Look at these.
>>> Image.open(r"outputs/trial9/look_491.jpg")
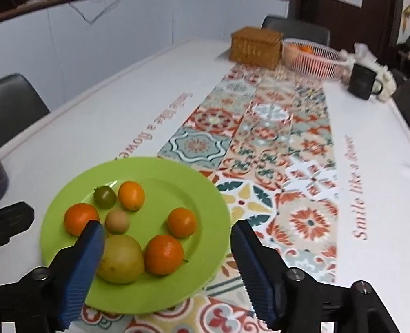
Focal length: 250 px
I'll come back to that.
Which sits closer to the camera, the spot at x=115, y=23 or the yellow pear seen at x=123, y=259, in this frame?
yellow pear seen at x=123, y=259
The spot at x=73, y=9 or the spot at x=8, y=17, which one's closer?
spot at x=8, y=17
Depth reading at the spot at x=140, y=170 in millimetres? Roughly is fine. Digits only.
339
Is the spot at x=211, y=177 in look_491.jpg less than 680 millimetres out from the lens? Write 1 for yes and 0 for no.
1
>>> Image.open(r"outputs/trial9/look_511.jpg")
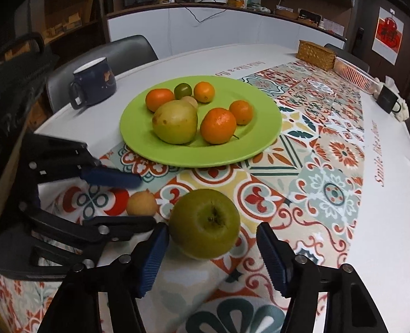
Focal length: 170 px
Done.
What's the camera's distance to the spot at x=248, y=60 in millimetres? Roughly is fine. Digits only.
461
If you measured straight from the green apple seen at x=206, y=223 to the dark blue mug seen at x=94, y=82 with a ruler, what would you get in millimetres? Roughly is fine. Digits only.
336
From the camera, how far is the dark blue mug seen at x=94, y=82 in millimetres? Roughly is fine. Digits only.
257
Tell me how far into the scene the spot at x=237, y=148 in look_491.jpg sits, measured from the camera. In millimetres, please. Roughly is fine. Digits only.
421
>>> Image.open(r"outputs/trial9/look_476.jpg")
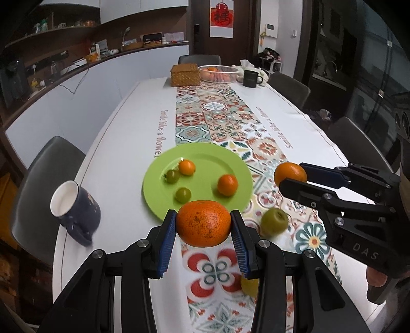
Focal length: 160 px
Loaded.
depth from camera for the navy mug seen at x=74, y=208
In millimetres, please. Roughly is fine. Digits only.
191
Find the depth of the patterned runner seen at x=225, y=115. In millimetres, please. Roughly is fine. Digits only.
527
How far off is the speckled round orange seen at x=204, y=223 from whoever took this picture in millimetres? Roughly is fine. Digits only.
99
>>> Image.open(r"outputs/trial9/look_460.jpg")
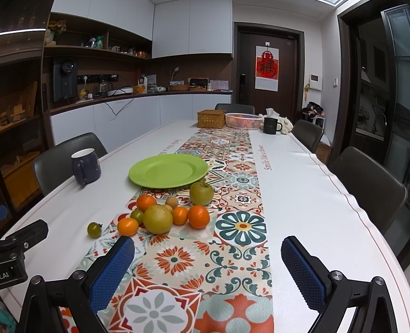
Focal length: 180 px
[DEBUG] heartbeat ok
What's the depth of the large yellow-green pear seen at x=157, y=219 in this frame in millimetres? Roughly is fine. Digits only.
264
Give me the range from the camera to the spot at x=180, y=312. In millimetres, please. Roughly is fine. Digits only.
156
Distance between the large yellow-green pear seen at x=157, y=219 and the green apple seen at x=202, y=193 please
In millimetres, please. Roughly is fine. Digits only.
104
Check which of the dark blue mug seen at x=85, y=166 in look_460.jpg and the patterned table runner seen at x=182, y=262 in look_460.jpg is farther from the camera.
dark blue mug
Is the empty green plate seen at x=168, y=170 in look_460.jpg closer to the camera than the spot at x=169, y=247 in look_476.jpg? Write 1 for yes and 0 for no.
0
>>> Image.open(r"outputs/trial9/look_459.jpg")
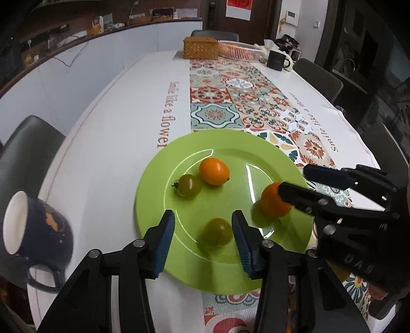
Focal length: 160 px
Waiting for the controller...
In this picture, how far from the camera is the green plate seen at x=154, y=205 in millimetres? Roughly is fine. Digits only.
166
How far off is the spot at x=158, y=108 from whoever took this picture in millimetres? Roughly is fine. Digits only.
306
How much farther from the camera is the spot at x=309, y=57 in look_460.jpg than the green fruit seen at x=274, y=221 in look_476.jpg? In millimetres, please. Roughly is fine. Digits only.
1573
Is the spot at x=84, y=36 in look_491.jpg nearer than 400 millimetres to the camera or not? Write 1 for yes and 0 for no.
0
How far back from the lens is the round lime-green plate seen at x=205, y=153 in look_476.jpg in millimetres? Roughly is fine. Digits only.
368
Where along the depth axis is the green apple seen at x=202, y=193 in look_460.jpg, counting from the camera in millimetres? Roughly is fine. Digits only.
336
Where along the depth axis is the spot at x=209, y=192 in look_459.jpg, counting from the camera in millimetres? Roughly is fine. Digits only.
192
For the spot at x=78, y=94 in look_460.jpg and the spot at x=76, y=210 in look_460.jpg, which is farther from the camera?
spot at x=78, y=94 in look_460.jpg
